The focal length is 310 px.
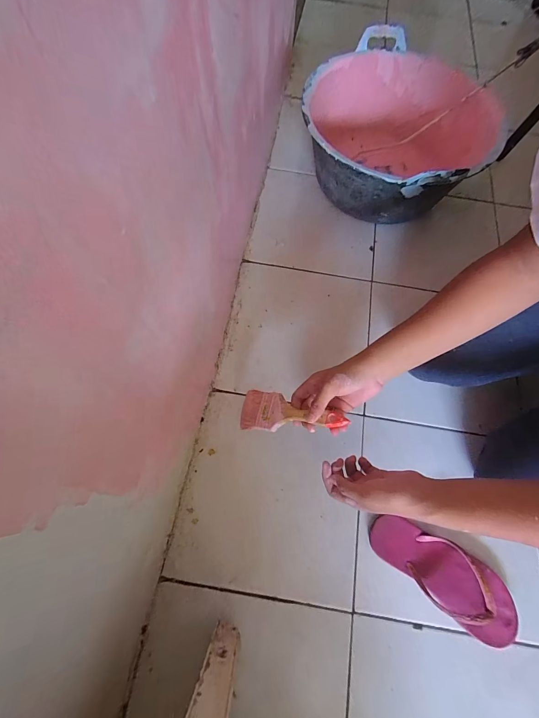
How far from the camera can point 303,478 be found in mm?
529

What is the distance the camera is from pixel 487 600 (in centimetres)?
44.3

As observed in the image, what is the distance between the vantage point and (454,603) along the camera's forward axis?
1.484ft

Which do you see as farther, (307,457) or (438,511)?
(307,457)

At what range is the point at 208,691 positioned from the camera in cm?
30.4

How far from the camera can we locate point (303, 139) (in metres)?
0.86

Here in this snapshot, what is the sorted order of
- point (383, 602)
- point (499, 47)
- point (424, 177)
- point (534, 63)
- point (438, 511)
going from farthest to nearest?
point (499, 47), point (534, 63), point (424, 177), point (383, 602), point (438, 511)

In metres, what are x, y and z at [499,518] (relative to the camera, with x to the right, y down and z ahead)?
(0.246, 0.170, 0.325)

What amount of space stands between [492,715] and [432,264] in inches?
36.40

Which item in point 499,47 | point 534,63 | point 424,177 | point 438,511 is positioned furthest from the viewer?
point 499,47

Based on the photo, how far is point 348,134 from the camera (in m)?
0.80

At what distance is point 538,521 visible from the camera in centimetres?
30.7

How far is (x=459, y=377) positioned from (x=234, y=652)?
1.634 ft

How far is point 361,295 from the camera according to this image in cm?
65.5

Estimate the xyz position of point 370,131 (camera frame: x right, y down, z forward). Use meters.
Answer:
(0.272, -0.612, 0.806)

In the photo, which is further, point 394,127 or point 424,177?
point 394,127

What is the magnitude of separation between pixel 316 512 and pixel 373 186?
0.62 metres

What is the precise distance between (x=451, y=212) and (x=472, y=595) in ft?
2.78

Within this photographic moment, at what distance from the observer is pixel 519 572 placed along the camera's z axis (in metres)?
0.52

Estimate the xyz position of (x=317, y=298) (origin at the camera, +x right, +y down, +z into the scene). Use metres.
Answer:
(0.105, -0.132, 0.660)

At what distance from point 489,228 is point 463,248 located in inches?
2.91

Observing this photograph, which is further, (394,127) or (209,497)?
(394,127)

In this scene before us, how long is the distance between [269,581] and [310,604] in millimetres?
71
